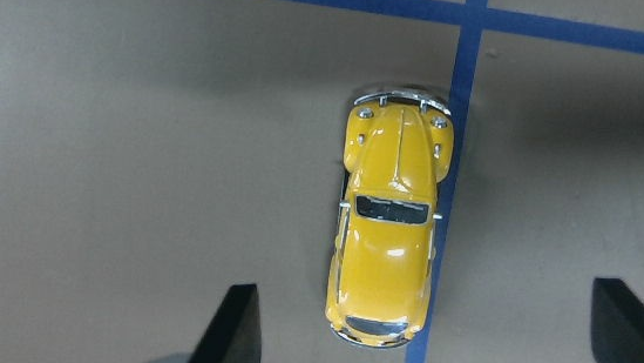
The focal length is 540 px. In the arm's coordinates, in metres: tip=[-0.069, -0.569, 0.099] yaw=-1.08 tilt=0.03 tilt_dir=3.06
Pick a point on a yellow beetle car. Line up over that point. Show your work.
Yellow beetle car: at (400, 129)
Going straight down, the gripper lands at: (412, 219)
Error right in the image ≈ -0.004 m
Error up in the image ≈ 0.035 m
Image right, in the arm's axes = (cos(yaw), sin(yaw)) = (cos(-1.08), sin(-1.08)) = (0.471, -0.882)
Image up, in the arm's axes = (-sin(yaw), cos(yaw)) = (0.882, 0.471)
Move = error right × image right + error up × image up = -0.004 × (0.471, -0.882) + 0.035 × (0.882, 0.471) = (0.029, 0.020) m
Goal = tip + move = (-0.069, -0.569) + (0.029, 0.020) = (-0.040, -0.549) m
Length of the move = √(0.029² + 0.020²) = 0.035 m
Already lined up (within 0.02 m)? 0.035 ≥ 0.02, so no
